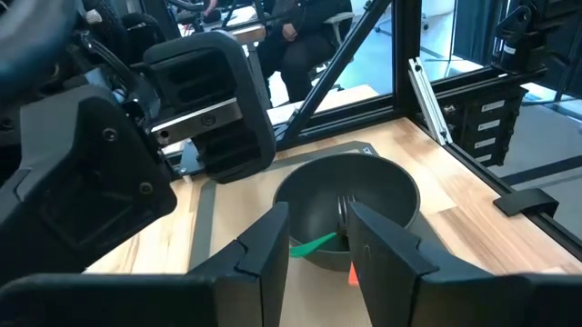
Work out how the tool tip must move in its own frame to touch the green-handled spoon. Left: 0.4 cm, down: 10.1 cm, forward: 11.8 cm
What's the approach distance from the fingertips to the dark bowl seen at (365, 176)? Around 23.9 cm
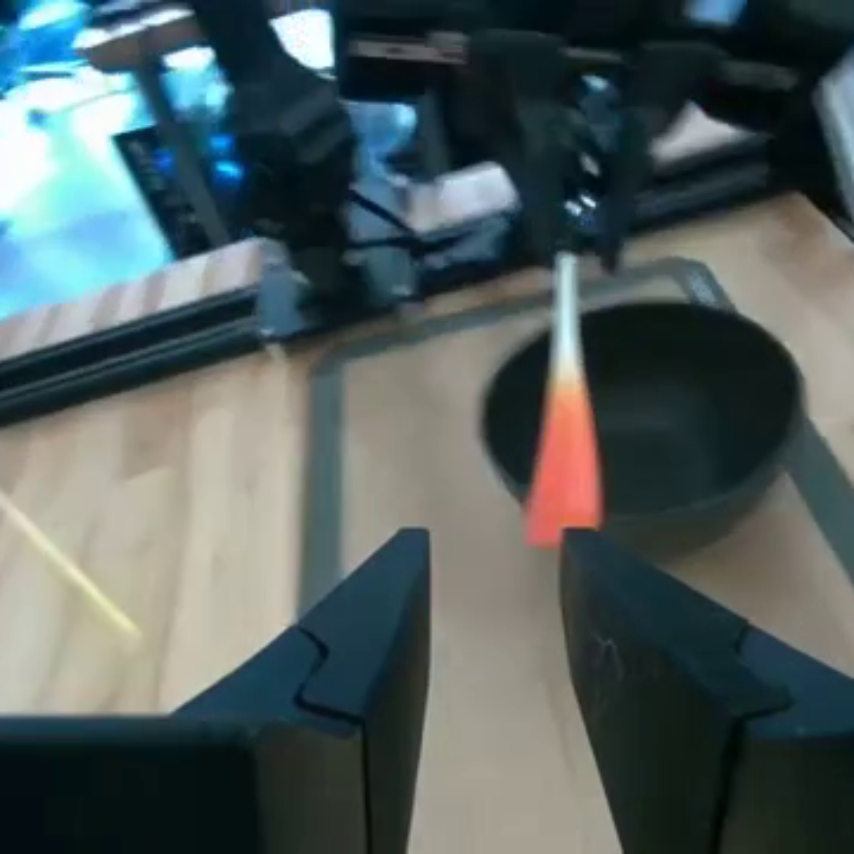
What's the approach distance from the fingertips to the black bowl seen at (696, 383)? Around 30.5 cm
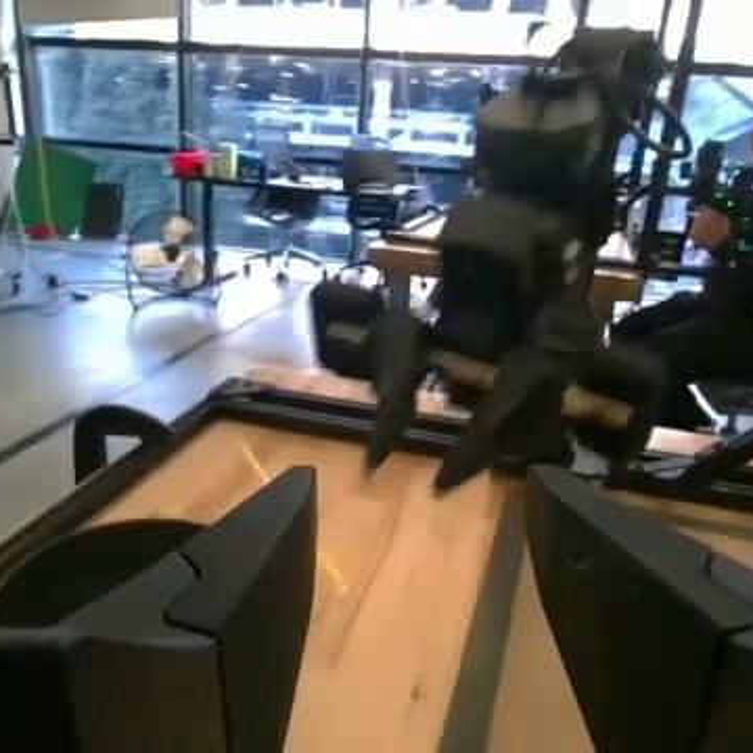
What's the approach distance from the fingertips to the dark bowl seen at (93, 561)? Around 27.3 cm
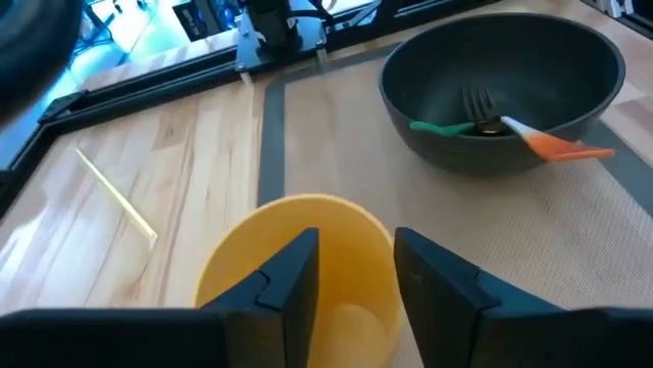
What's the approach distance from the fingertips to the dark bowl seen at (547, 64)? Around 17.3 cm
